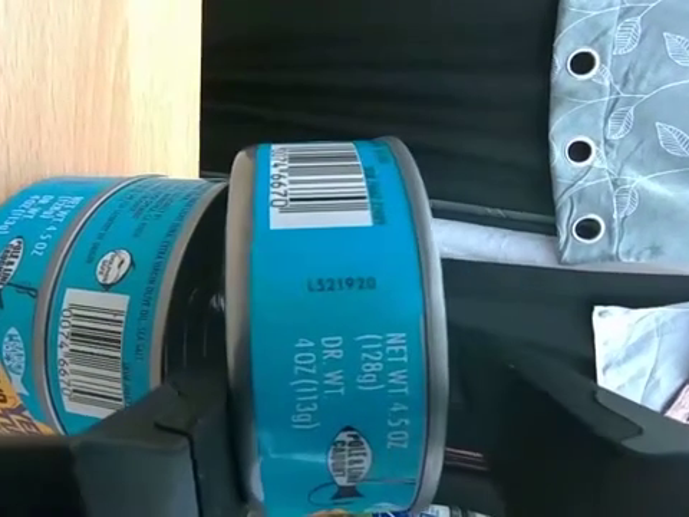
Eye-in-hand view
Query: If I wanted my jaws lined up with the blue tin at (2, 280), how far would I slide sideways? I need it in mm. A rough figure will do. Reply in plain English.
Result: Roughly 84 millimeters left for the blue tin at (2, 280).
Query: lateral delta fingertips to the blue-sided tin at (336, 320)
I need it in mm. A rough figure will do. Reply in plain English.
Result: Just about 7 millimeters left.
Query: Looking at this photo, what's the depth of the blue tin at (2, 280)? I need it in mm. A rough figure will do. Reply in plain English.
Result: It's 107 millimeters away.
